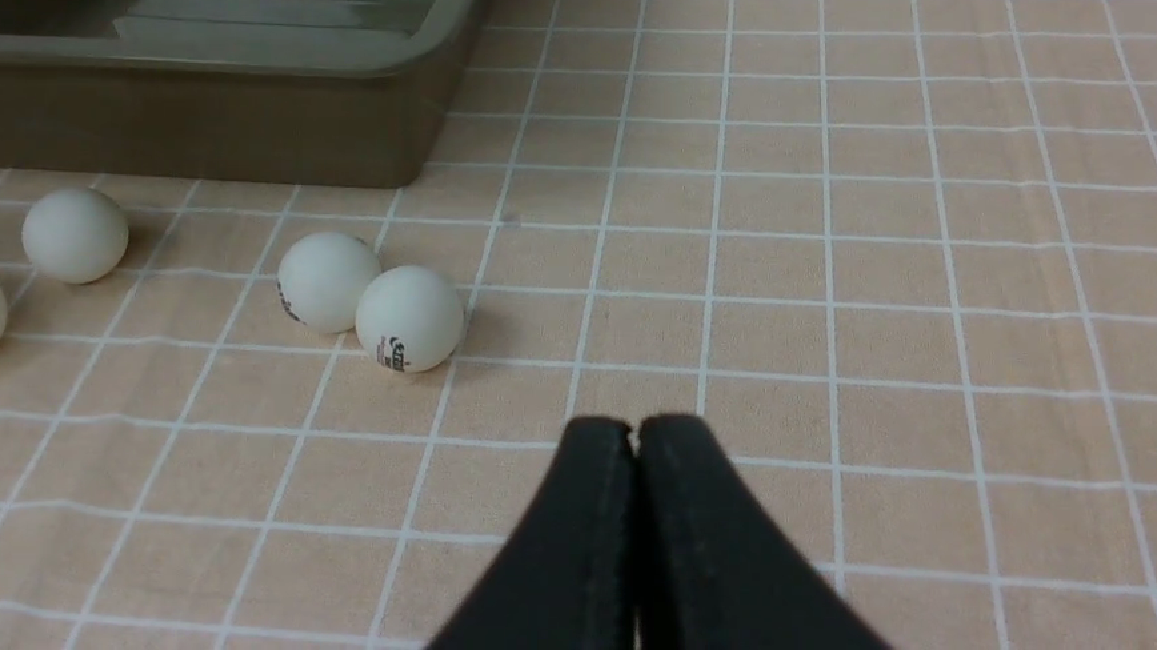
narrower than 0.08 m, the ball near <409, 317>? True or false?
true
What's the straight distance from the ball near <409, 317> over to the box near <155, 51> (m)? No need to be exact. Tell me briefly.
That's roughly 0.16 m.
